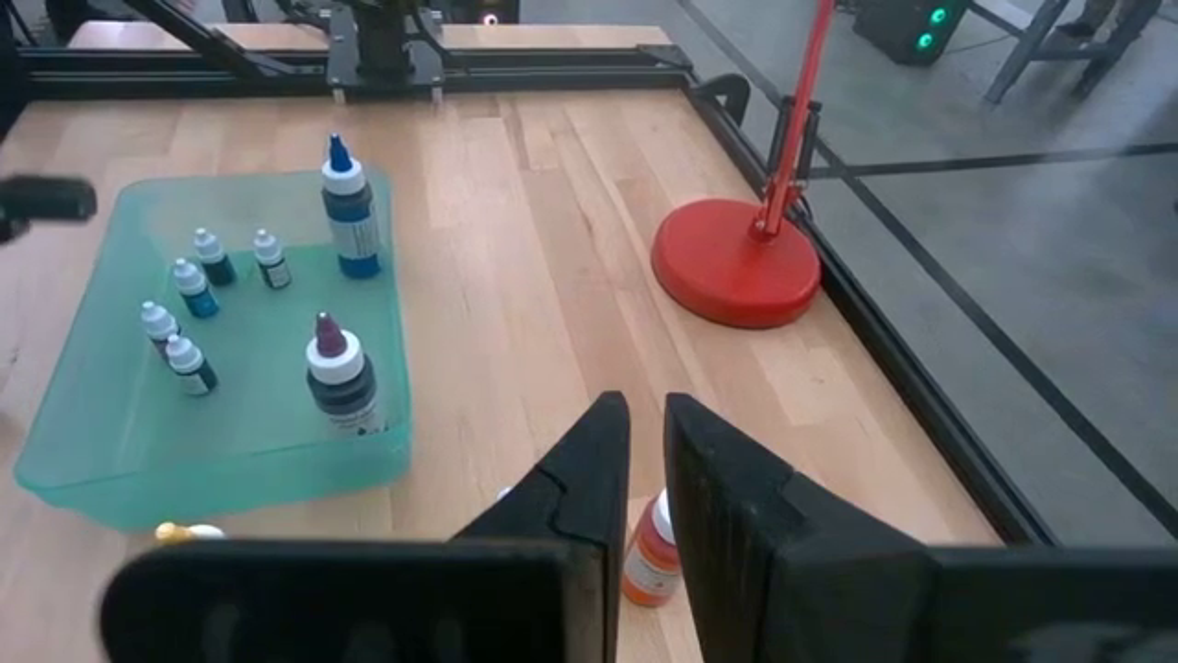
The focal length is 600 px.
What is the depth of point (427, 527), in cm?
35.2
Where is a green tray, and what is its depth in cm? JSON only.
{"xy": [144, 453], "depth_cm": 36.2}
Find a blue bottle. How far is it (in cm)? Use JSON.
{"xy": [345, 185], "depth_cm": 41.3}
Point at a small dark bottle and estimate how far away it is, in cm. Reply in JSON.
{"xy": [186, 358], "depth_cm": 37.0}
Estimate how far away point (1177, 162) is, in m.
2.930
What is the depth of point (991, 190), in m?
2.565
